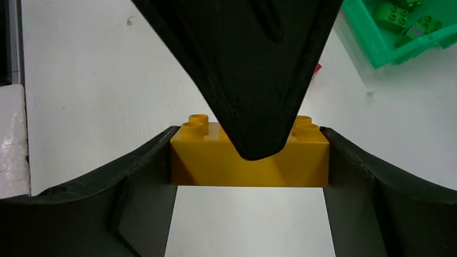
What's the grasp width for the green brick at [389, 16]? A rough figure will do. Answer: Approximately 50 mm.
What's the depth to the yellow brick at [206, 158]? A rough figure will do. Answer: 123 mm from the camera.
